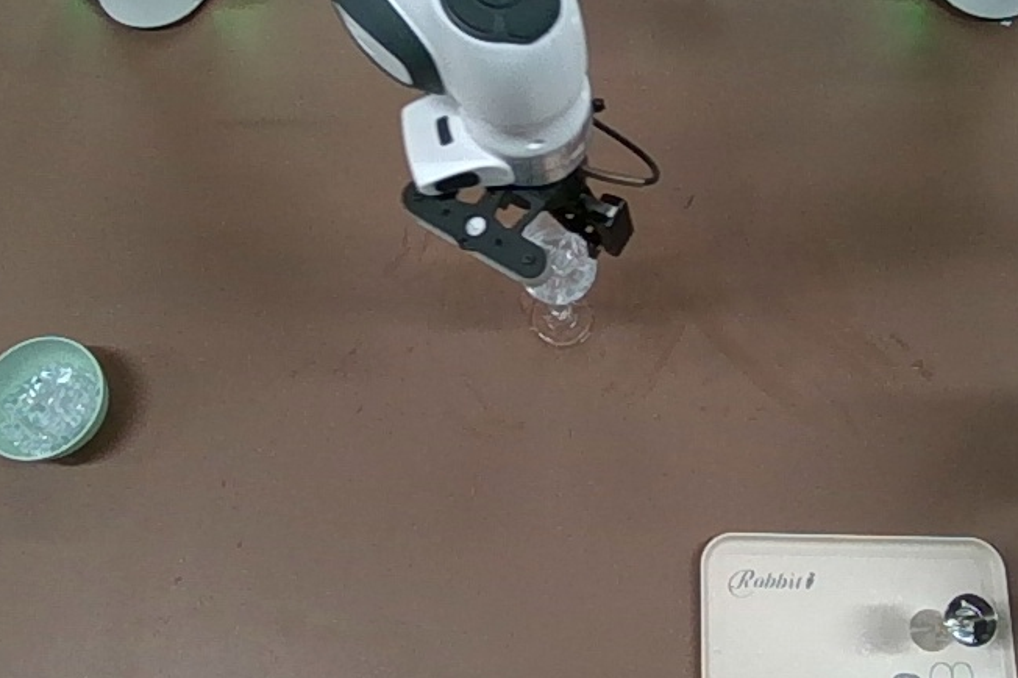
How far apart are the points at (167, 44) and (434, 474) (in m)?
0.658
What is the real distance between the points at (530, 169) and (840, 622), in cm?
60.0
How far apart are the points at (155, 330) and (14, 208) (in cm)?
24.4
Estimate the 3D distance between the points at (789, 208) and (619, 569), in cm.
45.9
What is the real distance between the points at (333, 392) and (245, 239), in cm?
21.8
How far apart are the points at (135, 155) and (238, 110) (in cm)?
13.4
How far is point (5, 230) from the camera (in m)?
1.204
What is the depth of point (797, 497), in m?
1.068
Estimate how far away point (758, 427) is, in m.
1.098
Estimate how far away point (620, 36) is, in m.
1.263
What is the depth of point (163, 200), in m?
1.213
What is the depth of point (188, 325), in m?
1.156
